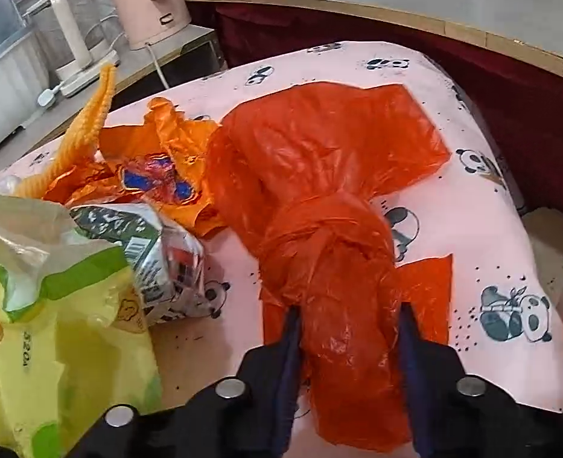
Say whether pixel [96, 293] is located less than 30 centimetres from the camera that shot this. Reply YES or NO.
YES
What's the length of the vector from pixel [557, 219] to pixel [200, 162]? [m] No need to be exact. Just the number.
0.45
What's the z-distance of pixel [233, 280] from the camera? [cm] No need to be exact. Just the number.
19
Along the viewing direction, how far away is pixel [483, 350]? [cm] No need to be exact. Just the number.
12
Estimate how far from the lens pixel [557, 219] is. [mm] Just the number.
400
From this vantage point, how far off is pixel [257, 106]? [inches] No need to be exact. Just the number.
7
